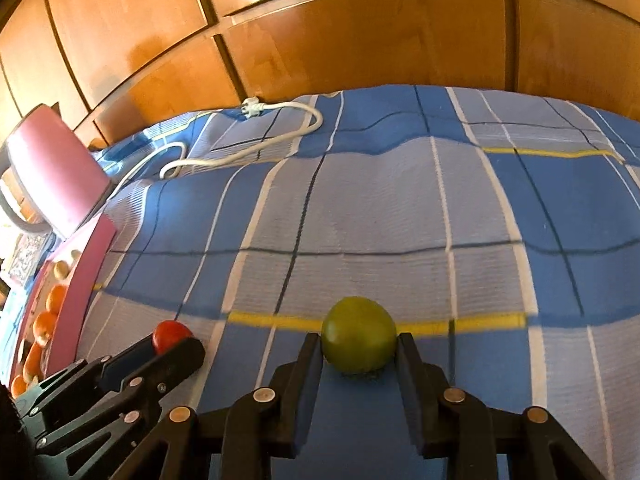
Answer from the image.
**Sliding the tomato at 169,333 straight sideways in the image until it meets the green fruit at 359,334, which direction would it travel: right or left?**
right

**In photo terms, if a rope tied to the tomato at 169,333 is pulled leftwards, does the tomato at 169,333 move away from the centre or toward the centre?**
away from the centre

